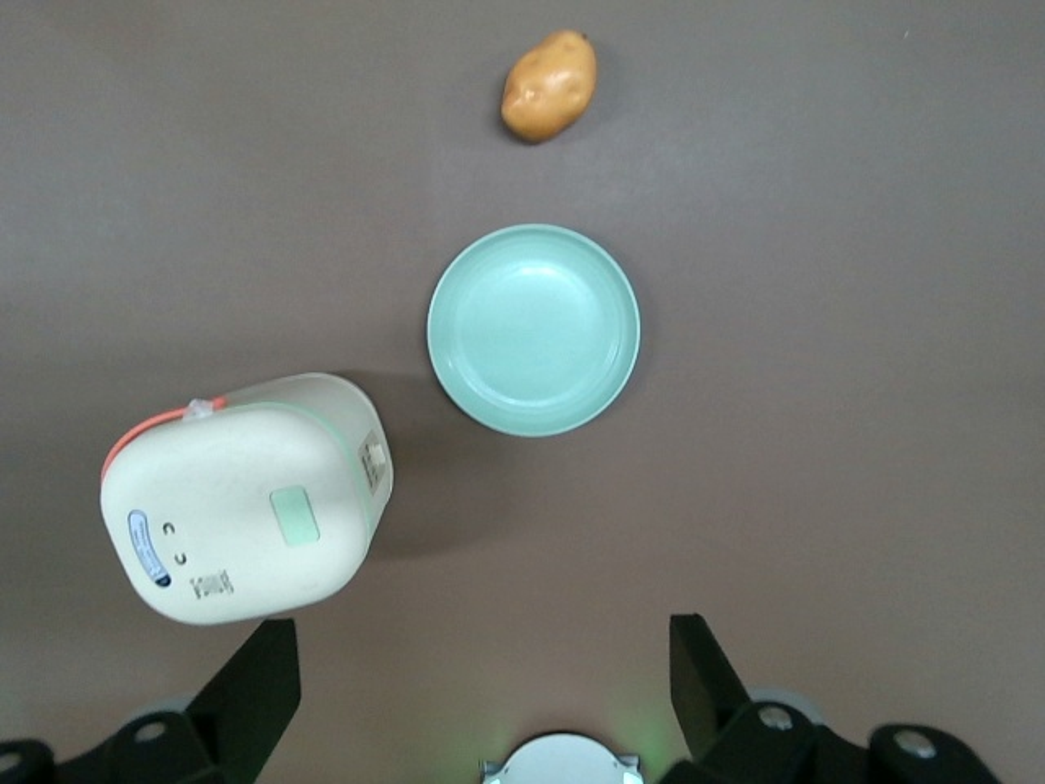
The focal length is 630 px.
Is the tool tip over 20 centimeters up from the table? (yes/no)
Yes
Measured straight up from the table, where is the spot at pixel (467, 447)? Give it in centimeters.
Approx. 0.0 centimeters
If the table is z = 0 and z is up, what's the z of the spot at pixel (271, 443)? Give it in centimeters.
Approx. 18.0 centimeters
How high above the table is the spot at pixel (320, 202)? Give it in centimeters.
Approx. 0.0 centimeters
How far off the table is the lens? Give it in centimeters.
Approx. 61.1 centimeters
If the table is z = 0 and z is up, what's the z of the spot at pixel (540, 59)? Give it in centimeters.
Approx. 4.6 centimeters
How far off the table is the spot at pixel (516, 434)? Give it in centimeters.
Approx. 2.3 centimeters
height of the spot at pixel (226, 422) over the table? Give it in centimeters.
Approx. 17.1 centimeters
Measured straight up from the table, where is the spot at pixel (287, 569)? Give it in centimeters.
Approx. 18.4 centimeters
